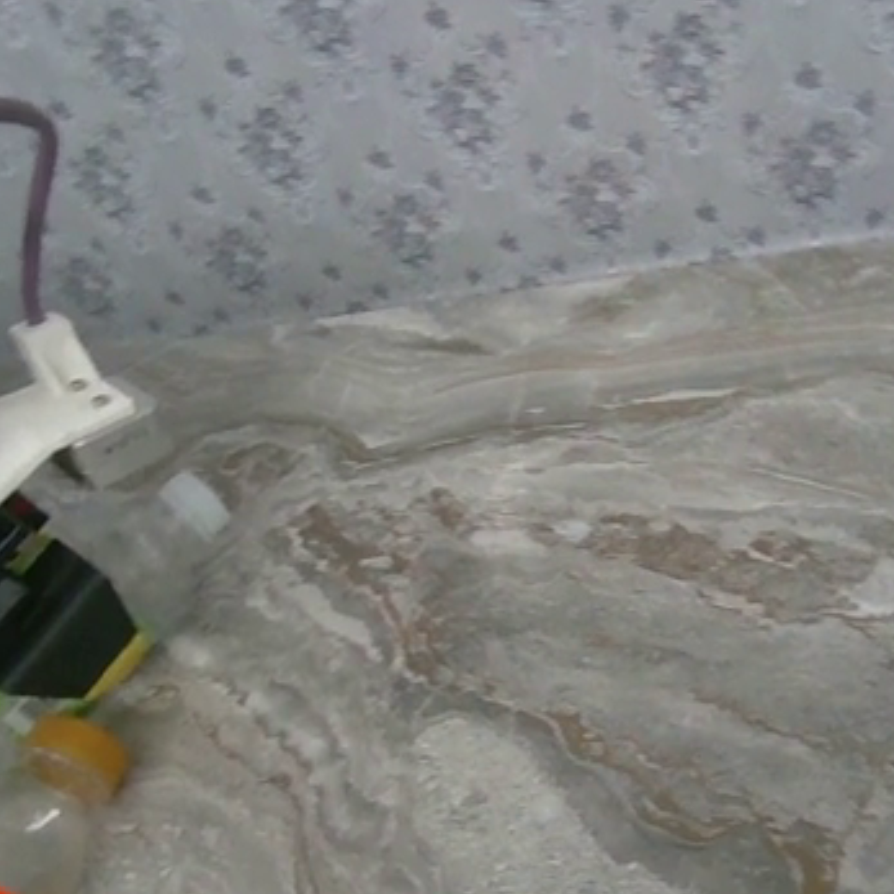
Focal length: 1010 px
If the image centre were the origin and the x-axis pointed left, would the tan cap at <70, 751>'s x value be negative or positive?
positive
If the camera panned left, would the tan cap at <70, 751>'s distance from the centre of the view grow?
no
